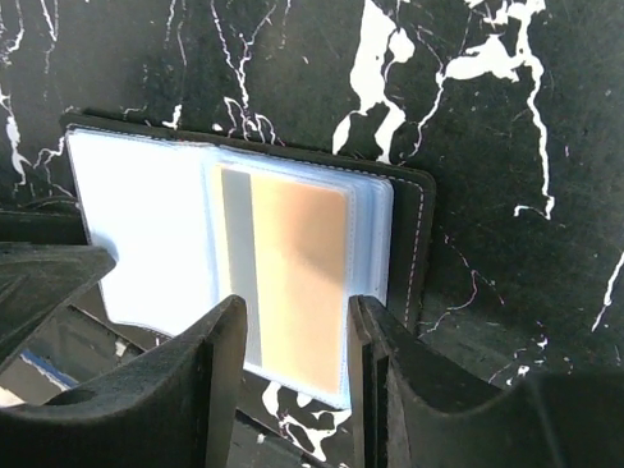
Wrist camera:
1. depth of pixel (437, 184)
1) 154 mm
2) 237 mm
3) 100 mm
1)
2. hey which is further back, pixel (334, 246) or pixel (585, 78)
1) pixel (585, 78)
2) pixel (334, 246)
2)
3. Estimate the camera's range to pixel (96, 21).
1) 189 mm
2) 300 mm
1)
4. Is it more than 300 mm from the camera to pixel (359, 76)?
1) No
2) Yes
1)
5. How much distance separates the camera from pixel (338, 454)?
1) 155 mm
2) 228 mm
2)
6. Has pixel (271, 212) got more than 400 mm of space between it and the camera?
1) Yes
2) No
2)
